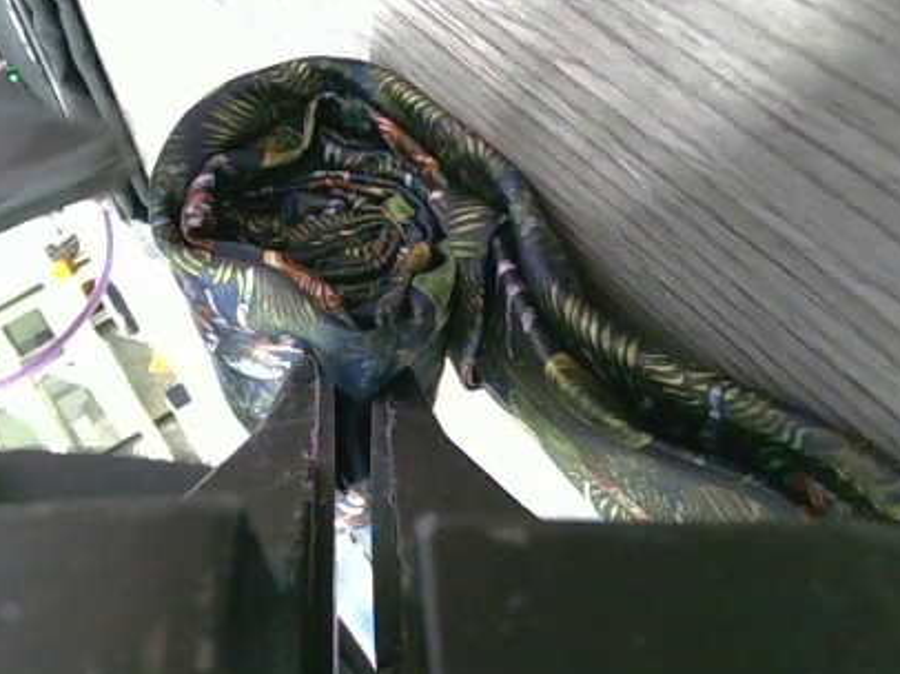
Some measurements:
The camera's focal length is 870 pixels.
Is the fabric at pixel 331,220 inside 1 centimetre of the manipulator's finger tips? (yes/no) no
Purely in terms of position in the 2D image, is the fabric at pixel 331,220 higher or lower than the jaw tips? higher
